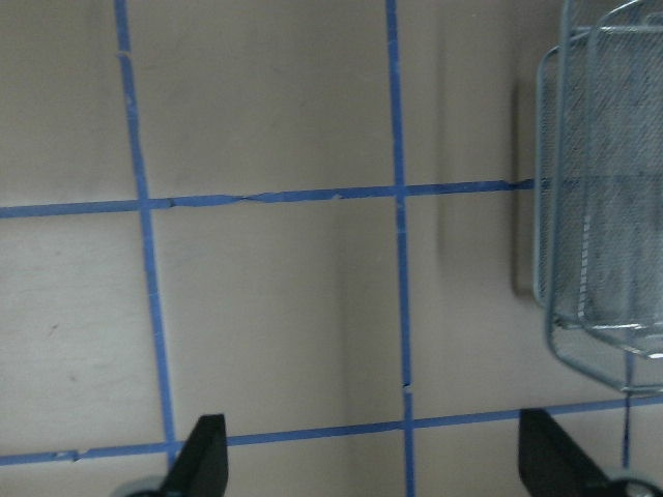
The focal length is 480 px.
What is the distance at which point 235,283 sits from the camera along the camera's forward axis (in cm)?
45.6

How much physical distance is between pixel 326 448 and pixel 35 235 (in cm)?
34.5

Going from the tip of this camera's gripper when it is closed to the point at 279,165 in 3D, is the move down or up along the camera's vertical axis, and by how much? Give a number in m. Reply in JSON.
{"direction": "up", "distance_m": 0.134}

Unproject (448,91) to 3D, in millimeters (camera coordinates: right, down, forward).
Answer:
(104, -144, 449)

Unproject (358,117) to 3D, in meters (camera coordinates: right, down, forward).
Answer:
(0.020, -0.119, 0.445)

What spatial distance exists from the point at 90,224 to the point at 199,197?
10.1cm

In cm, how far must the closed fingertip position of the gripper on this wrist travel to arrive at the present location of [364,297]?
31.1

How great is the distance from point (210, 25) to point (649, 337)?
20.14 inches

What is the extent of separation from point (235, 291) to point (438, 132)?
245 mm

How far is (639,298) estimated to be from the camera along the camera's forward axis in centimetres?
47.7

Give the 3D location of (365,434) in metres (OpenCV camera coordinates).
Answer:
(0.028, 0.194, 0.491)

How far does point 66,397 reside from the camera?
1.499ft

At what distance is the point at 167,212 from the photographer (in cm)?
44.1

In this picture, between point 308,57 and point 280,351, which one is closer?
point 308,57

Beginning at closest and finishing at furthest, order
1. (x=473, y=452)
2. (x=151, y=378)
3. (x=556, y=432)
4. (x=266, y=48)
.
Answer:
(x=556, y=432)
(x=266, y=48)
(x=151, y=378)
(x=473, y=452)

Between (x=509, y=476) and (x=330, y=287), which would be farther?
(x=509, y=476)

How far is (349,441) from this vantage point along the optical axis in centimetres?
49.0

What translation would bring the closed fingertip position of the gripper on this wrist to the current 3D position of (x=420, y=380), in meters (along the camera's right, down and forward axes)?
(0.073, 0.078, 0.328)

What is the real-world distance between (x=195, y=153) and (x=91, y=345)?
20.6cm

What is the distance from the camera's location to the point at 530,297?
1.591 ft

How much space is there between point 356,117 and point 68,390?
377 mm

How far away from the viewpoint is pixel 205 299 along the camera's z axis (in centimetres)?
45.6

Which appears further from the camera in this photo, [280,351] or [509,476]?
[509,476]

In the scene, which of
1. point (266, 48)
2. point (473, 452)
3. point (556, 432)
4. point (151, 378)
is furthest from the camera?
point (473, 452)

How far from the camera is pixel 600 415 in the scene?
51.1 centimetres

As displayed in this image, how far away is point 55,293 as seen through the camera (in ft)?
1.45

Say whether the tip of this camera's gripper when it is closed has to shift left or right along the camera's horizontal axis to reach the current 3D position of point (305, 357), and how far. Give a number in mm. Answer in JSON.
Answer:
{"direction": "left", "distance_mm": 43}
